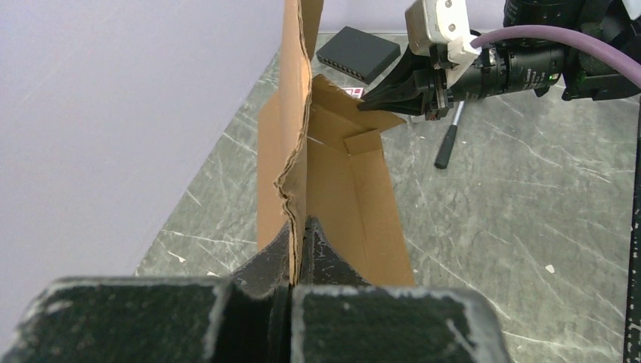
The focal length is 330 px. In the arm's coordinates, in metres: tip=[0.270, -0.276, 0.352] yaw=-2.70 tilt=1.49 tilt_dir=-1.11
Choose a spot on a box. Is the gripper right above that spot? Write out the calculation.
Box: pixel (339, 144)
Where the gripper would land: (401, 339)
Gap right in the picture ≈ -0.045 m
Gap up in the picture ≈ 0.254 m
Picture right, in the arm's axes = (cos(yaw), sin(yaw)) = (cos(-2.70), sin(-2.70)) = (-0.904, -0.427)
Picture up, in the arm's axes = (-sin(yaw), cos(yaw)) = (0.427, -0.904)
Move = gap right · picture right + gap up · picture up = -0.045 · (-0.904, -0.427) + 0.254 · (0.427, -0.904) = (0.149, -0.210) m
Goal = tip + move = (0.270, -0.276) + (0.149, -0.210) = (0.419, -0.486) m
Length of the move = √(0.149² + (-0.210)²) = 0.257 m
Lined up (within 0.02 m)? 0.257 ≥ 0.02, so no
